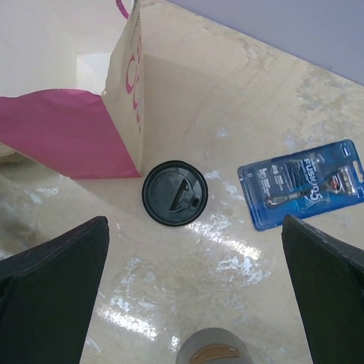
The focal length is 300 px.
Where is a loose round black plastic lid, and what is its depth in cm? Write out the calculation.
Pixel: (174, 193)
Edges: (142, 193), (207, 193)
Apparent span = 207 − 142 = 65 px
Actual span ≈ 9.2 cm
Distance = focal length × actual span ÷ apparent span = 300 × 9.2 ÷ 65 = 42.5 cm
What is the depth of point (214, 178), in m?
0.462
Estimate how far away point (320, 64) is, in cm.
50.1
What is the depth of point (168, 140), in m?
0.468
